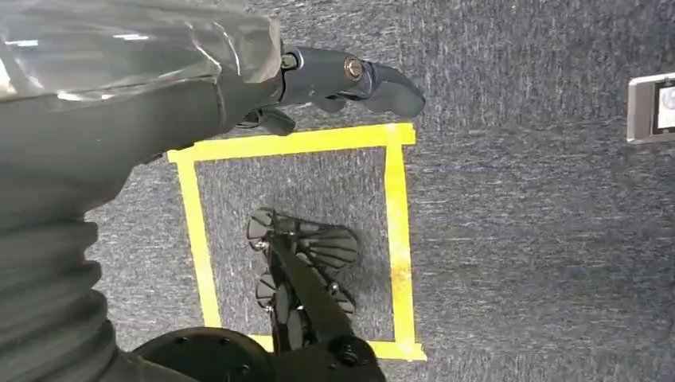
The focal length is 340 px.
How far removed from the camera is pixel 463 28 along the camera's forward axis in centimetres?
47.0

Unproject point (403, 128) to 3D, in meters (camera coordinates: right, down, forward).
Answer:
(0.087, -0.103, 0.513)

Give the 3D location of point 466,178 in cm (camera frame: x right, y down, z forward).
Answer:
(18.3, -2.8, 52.2)

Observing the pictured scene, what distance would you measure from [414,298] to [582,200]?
0.30 m

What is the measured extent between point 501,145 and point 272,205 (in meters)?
0.37

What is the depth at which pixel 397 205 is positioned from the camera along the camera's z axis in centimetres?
54.2

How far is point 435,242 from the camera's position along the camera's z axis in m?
0.55

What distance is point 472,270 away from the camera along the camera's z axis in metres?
0.56

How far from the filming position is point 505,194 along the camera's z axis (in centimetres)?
52.0

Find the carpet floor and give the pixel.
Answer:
(518,239)

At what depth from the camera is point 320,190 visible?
22.21 inches

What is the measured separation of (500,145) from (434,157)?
96mm

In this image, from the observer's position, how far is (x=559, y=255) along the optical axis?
53.1cm

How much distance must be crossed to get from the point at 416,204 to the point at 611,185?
0.28 metres

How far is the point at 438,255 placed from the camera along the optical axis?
55.6 centimetres
